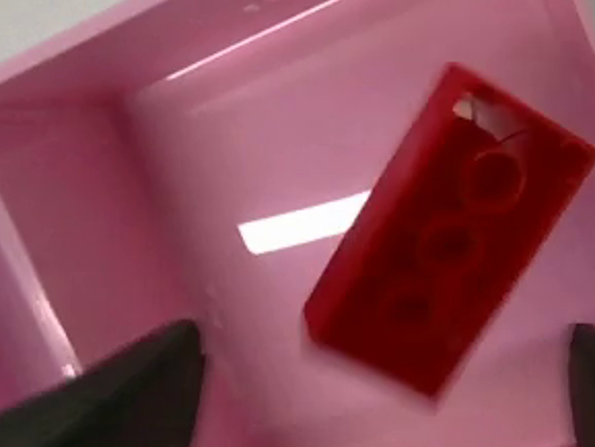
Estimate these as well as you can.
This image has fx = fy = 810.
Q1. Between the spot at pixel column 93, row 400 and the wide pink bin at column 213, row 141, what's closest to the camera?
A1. the spot at pixel column 93, row 400

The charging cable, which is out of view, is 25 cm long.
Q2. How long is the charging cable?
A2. 25 cm long.

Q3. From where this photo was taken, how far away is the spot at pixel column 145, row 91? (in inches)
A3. 10.5 inches

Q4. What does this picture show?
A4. A red toy brick lies upside down in a shiny pink bin, with blurry dark gripper fingers at the lower edges of the view.

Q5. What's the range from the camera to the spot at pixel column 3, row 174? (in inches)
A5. 8.4 inches

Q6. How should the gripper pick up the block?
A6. Close the fingers on its two long sides and lift it straight up, clear of the walls around it.

